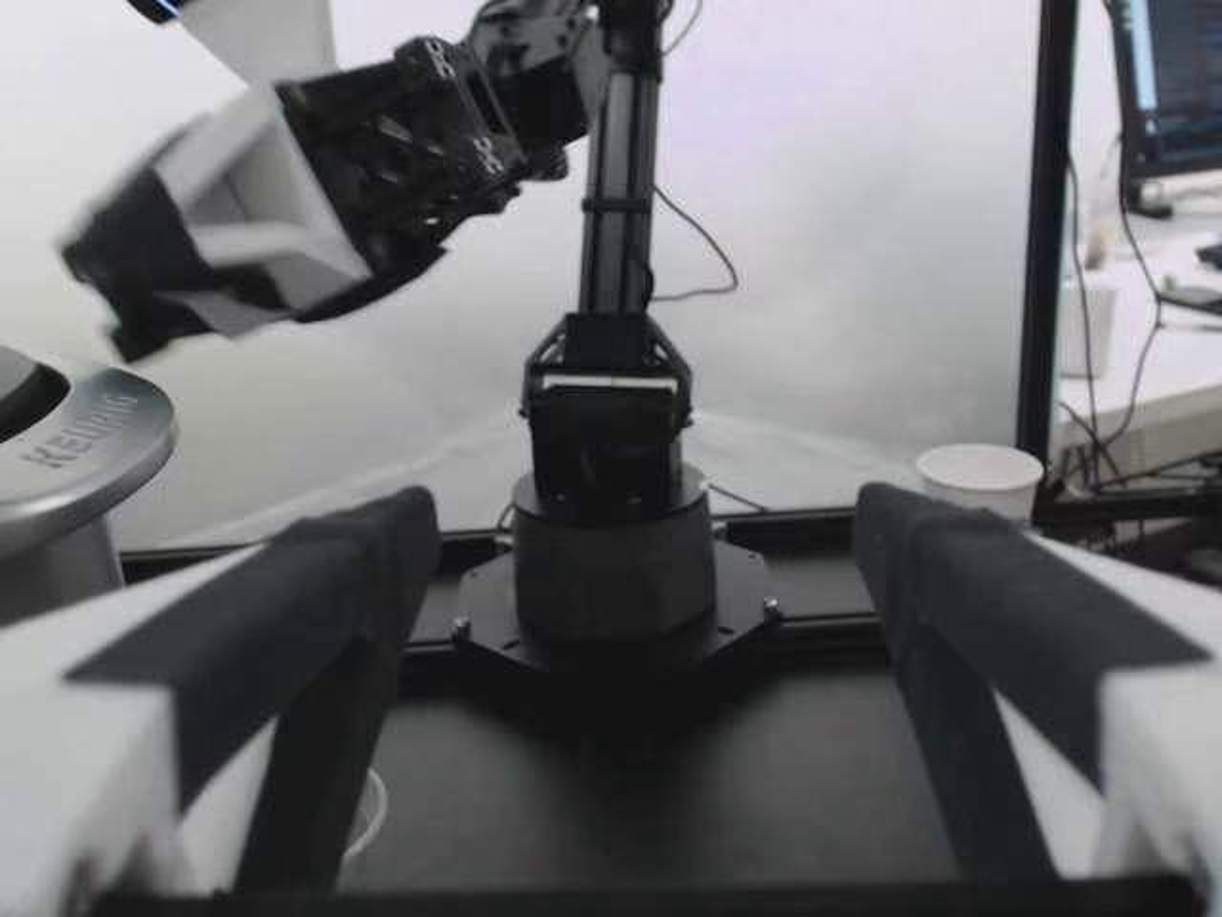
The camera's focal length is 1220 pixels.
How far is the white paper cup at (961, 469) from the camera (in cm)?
80.0
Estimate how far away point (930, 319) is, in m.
0.913
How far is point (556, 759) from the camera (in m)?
0.612
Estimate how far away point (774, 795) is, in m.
0.575
